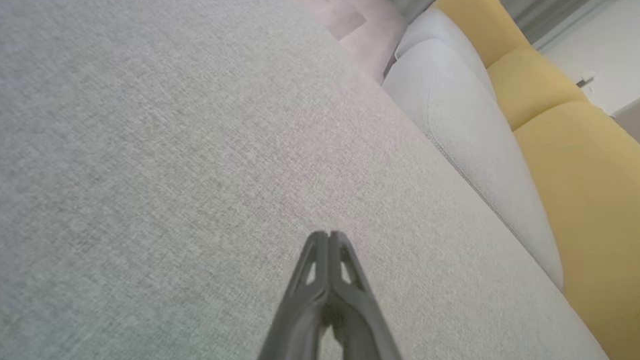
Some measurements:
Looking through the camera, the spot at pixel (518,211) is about 68.8 cm away.
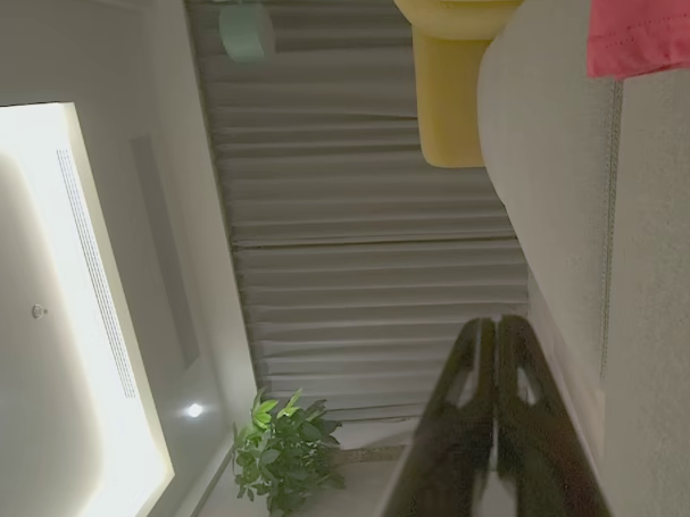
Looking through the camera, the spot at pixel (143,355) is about 366.1 cm away.
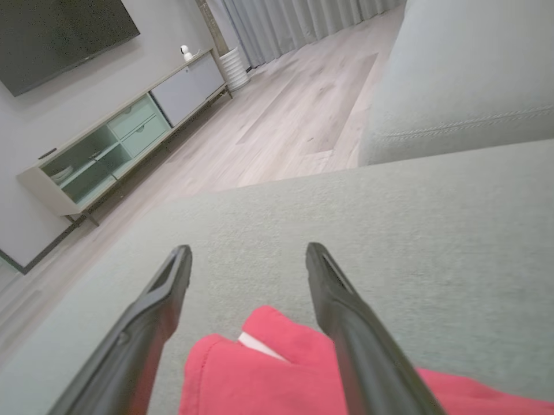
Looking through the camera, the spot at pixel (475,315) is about 17.3 cm away.
